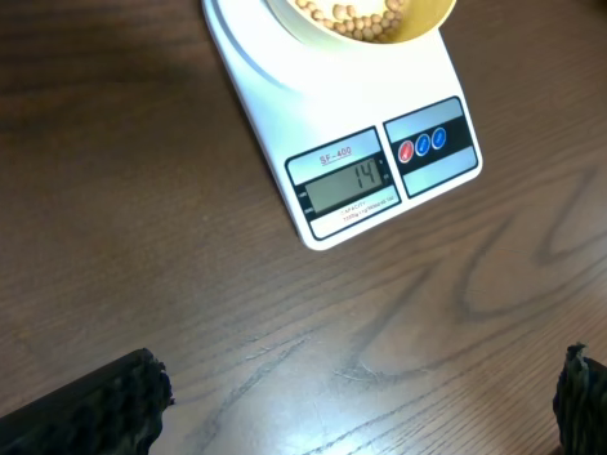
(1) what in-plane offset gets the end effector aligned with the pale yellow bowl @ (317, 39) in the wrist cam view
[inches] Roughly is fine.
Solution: Left: 1 inch, up: 3 inches.
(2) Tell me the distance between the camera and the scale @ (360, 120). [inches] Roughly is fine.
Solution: About 11 inches.
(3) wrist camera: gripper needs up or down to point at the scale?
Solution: Up.
